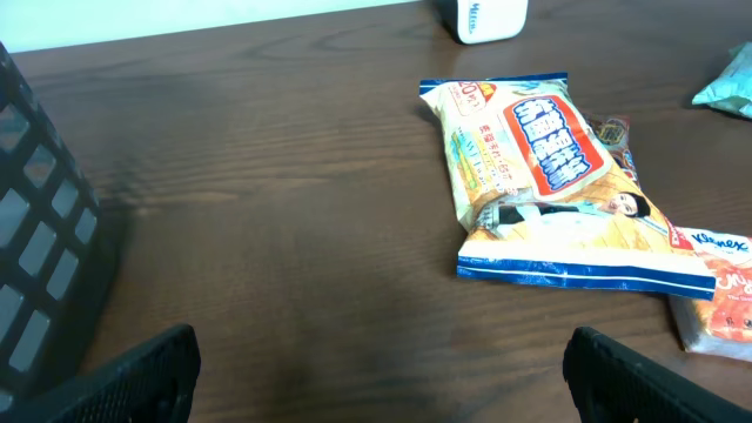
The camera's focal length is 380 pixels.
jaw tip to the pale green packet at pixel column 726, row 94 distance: 41 cm.
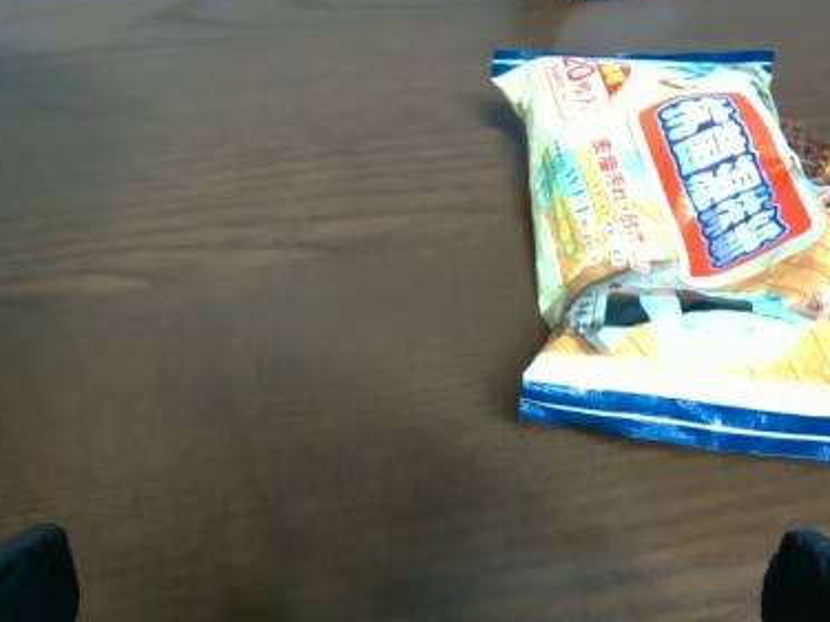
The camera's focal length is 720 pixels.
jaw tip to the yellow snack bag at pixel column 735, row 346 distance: 15 cm.
